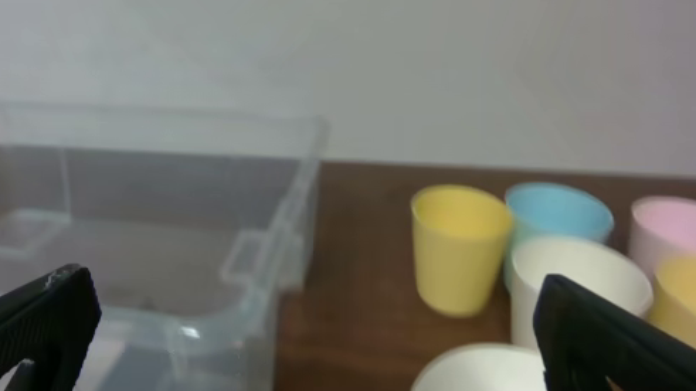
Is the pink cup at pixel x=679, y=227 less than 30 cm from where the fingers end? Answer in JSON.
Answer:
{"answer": false}
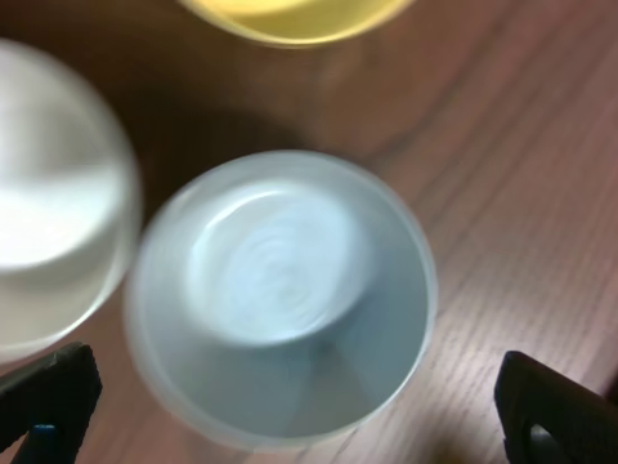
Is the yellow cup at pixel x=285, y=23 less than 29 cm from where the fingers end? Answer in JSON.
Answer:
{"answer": true}
